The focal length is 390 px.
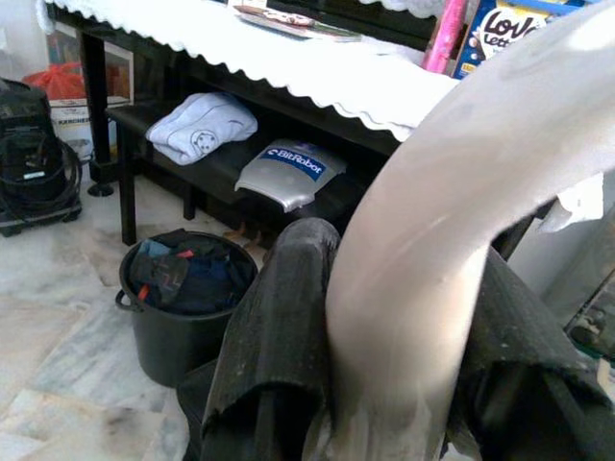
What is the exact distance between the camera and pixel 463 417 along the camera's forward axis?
64mm

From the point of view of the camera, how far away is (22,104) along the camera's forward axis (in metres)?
1.062

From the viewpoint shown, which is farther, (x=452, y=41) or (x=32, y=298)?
(x=32, y=298)

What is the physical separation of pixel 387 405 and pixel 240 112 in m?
0.932

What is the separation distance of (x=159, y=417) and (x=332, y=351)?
35.75 inches

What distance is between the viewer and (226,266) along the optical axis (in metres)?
0.863

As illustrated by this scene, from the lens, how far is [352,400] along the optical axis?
0.205 ft

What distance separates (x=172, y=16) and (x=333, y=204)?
21.68 inches

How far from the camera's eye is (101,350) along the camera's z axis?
0.915 meters

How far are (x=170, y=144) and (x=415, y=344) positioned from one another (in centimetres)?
86.5

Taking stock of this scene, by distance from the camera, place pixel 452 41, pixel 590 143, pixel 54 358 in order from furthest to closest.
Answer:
1. pixel 54 358
2. pixel 452 41
3. pixel 590 143

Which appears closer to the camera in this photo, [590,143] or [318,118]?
[590,143]

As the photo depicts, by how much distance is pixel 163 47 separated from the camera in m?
0.902

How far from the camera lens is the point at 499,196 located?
6.5 centimetres

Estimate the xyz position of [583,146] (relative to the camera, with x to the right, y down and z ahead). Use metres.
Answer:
(0.042, -0.013, 0.060)

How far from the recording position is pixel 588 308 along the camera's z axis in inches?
40.23

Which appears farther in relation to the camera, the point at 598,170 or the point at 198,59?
the point at 198,59

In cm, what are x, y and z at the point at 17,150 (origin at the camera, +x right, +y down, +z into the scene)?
(-78.9, -20.9, 104.6)

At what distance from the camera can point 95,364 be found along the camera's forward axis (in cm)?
88.5

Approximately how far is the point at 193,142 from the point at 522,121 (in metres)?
0.849

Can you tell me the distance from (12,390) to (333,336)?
1022 mm

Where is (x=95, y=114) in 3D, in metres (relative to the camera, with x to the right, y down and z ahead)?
(-0.723, -0.381, 1.307)

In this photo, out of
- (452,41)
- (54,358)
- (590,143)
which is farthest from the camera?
(54,358)
